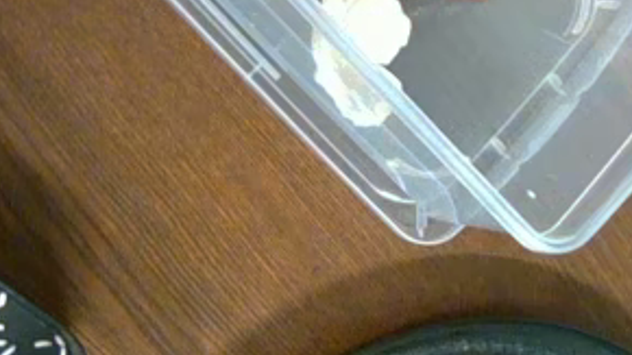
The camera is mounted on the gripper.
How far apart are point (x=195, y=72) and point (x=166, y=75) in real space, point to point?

1.2 centimeters

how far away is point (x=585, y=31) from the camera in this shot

36.3 centimeters

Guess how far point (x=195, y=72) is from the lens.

31.3 centimeters

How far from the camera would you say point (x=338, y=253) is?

32.7 centimeters

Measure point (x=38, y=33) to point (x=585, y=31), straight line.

25.9 centimeters

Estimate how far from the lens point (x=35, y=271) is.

29.1 centimeters

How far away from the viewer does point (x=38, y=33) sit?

29.7 centimeters

